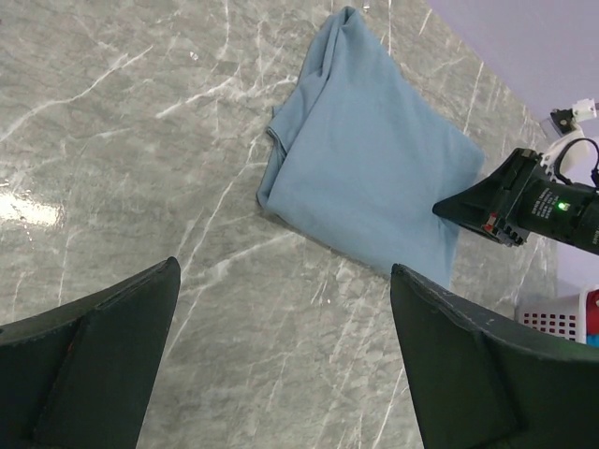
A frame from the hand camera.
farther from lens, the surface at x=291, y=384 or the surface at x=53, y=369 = surface at x=291, y=384
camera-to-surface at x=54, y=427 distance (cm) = 7.6
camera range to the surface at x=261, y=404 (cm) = 31.3
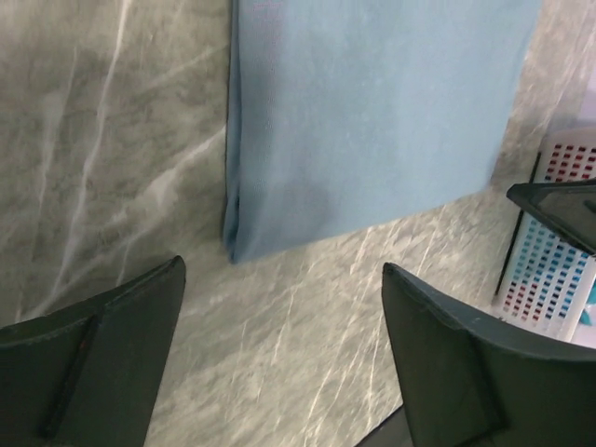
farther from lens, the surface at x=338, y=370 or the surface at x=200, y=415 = surface at x=338, y=370
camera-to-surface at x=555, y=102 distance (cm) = 48.1
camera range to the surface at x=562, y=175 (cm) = 46.4
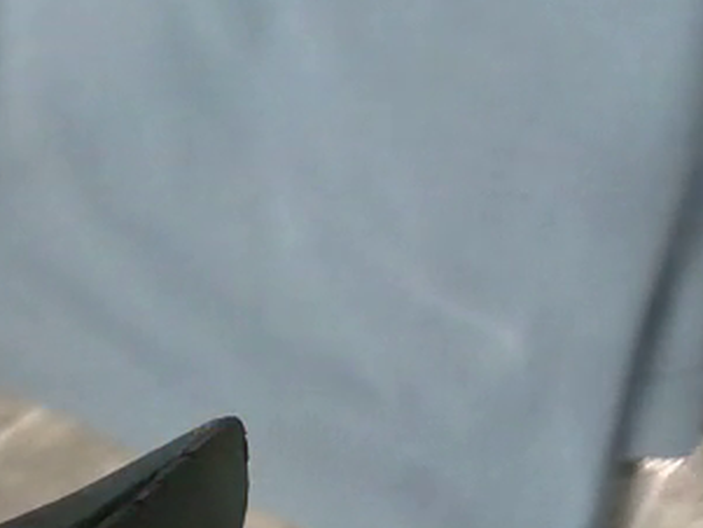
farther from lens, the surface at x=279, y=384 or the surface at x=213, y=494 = surface at x=279, y=384
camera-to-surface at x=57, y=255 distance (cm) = 36.3
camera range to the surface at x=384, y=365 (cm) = 29.2
